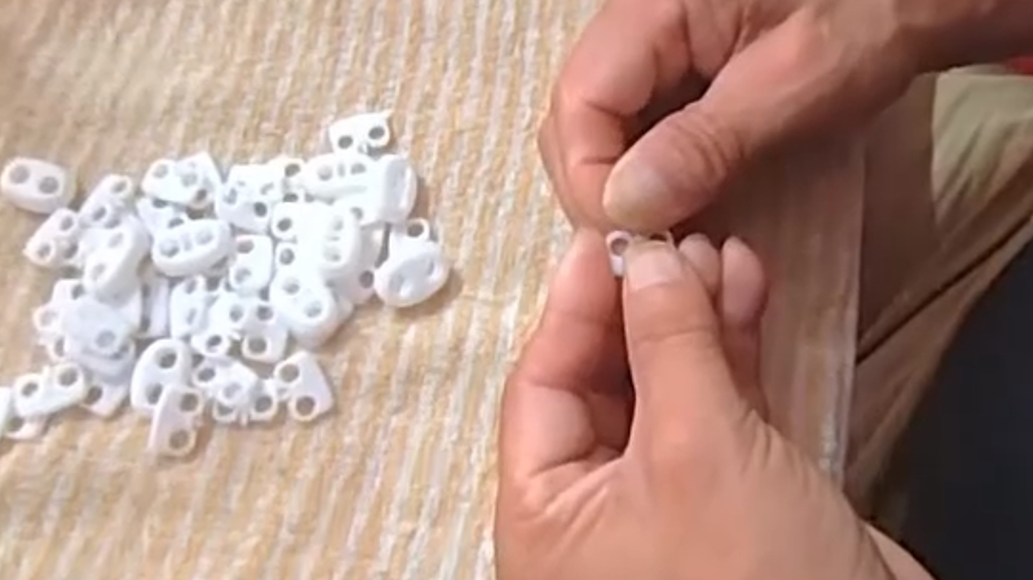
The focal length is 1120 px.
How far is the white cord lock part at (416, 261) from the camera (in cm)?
33.1
